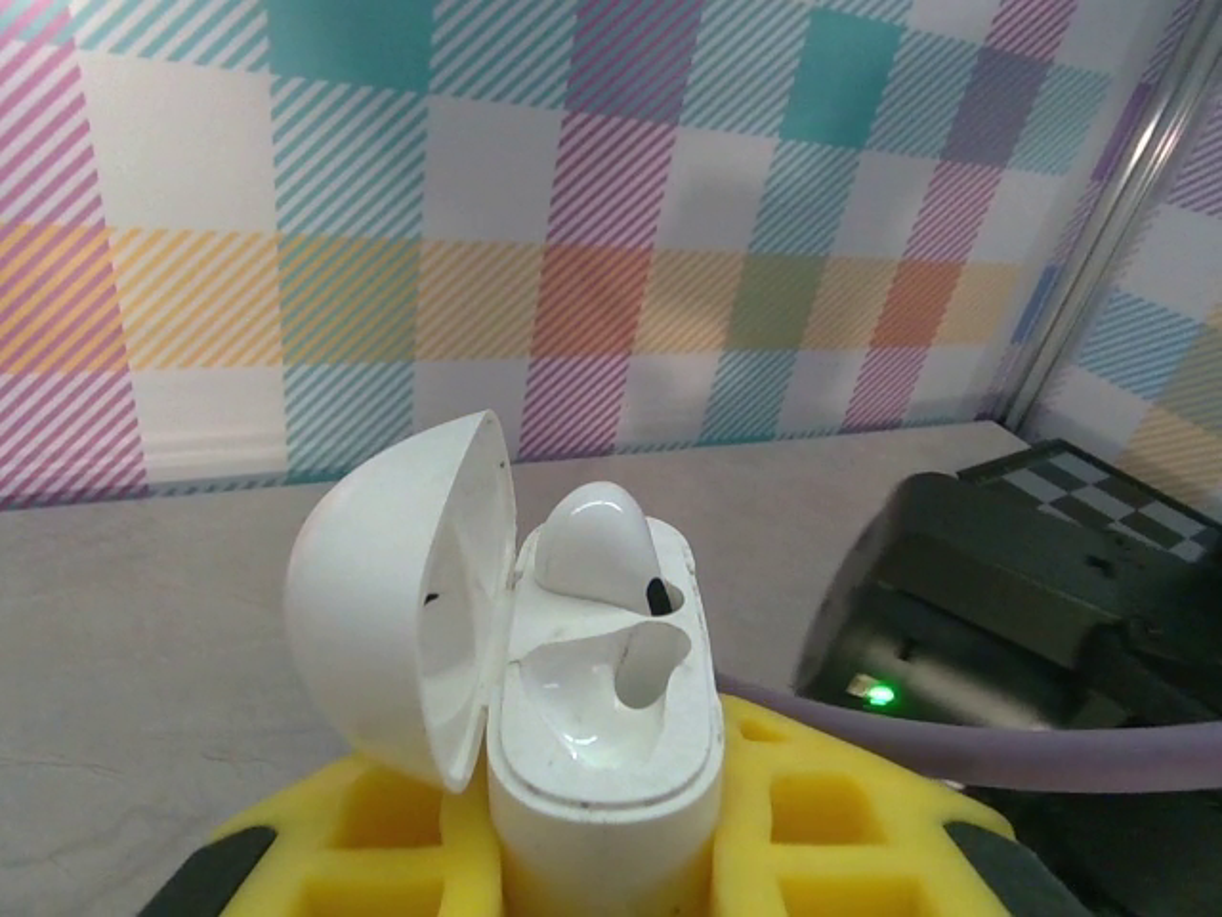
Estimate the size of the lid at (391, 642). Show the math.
True span ≈ 2.9 cm
Edge pixels: (379, 758), (415, 436)
Span in pixels = √((415 − 379)² + (758 − 436)²) = 324 px
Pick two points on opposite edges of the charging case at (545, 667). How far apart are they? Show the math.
True span ≈ 4.2 cm
Edge pixels: (348, 477), (712, 828)
Span in pixels = √((712 − 348)² + (828 − 477)²) = 506 px
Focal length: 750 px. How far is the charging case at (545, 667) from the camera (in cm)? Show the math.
Distance = focal length × true span / span in pixels = 750 × 4.2 / 506 = 6.2 cm
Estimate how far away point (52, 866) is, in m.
0.288
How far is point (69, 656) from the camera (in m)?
0.369
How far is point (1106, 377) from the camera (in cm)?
79.1
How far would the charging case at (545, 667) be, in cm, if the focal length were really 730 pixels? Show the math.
Distance = focal length × true span / span in pixels = 730 × 4.2 / 506 = 6.1 cm
